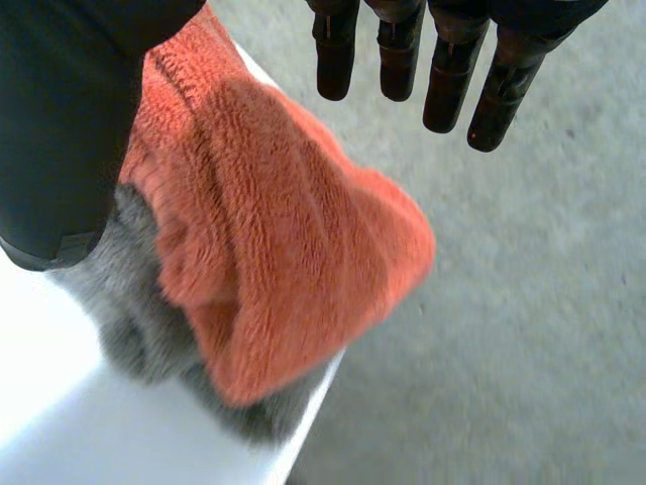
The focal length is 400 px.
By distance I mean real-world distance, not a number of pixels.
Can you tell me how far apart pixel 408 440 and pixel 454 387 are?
17.2cm

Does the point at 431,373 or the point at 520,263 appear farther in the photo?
the point at 431,373

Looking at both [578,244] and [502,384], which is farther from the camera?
[502,384]

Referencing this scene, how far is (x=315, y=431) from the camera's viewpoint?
878 mm

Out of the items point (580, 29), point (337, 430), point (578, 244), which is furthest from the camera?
point (337, 430)

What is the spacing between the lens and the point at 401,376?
29.40 inches

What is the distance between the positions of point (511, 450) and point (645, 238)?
440 millimetres

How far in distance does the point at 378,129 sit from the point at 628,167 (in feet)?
1.095

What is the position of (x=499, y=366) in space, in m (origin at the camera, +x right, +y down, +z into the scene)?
(0.305, 0.216, 0.672)

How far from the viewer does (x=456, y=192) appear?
59.6 cm

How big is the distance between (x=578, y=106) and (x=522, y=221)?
16.6 cm

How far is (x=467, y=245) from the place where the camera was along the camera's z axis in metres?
0.617

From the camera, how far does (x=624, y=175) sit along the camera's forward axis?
1.696ft

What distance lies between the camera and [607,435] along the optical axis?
25.61 inches

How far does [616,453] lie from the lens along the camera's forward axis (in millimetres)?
656

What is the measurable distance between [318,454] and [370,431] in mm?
160

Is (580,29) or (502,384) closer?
(580,29)

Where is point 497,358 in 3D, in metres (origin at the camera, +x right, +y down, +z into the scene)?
(0.300, 0.201, 0.668)

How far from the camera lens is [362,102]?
595 mm

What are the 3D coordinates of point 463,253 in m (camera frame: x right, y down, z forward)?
(0.227, 0.022, 0.624)

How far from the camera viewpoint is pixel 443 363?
2.317 ft

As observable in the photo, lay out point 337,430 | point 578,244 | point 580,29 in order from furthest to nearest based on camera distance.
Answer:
point 337,430 → point 578,244 → point 580,29

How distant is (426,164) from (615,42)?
0.261m
